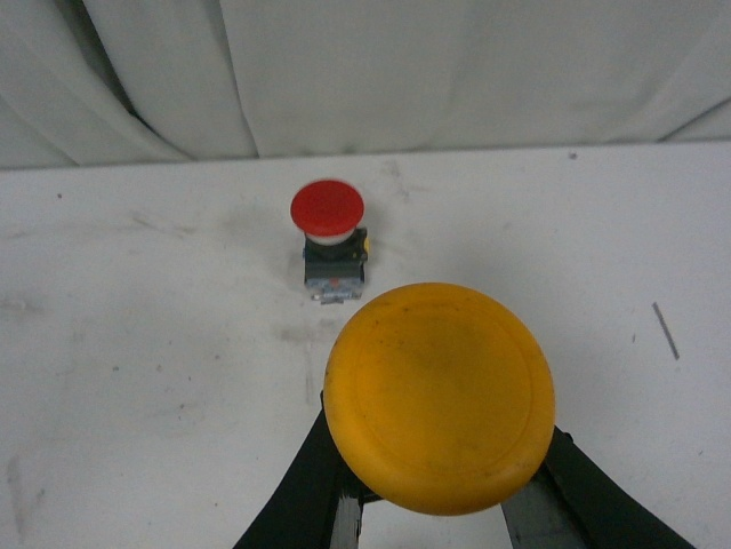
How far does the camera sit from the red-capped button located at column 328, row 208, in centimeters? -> 23.8 cm
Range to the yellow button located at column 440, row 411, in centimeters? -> 6.6 cm
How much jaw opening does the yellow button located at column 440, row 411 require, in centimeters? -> 3.5 cm
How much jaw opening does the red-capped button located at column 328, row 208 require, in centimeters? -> 3.8 cm
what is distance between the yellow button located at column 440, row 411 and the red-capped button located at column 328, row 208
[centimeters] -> 18.4 cm
